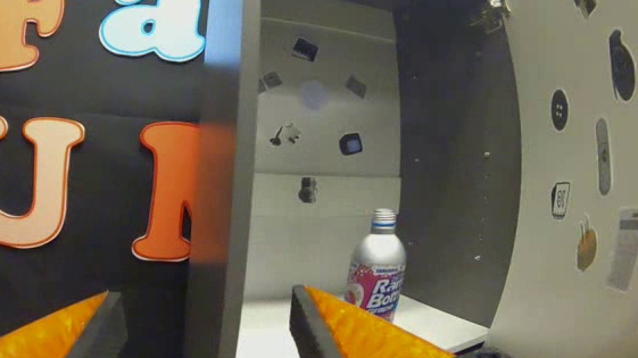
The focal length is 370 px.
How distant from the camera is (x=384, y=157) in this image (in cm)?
61.2

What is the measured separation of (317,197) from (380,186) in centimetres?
11.6

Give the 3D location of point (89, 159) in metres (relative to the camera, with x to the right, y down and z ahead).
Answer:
(-0.390, -0.029, 0.533)

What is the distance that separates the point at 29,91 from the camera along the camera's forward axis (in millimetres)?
478

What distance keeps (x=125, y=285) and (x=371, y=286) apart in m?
0.451

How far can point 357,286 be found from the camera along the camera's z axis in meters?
0.404

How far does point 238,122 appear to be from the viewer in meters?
0.251

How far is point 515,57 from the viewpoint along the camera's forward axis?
15.81 inches

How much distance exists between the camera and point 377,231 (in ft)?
1.346

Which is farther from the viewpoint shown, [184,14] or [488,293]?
[184,14]

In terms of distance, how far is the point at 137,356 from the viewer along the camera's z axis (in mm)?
597

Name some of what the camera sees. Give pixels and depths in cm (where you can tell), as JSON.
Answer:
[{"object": "silver bottle", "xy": [377, 274], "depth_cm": 39.4}, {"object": "white shelf", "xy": [268, 352], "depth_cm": 36.9}, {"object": "grey cabinet", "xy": [222, 172]}]

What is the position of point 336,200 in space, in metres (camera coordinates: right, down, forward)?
(0.028, 0.039, 0.573)

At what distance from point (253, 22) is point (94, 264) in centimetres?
56.0

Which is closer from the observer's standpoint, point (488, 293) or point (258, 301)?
point (488, 293)

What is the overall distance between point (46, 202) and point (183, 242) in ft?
0.864

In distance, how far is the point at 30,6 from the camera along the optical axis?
460 millimetres

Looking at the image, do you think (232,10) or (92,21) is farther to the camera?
(92,21)
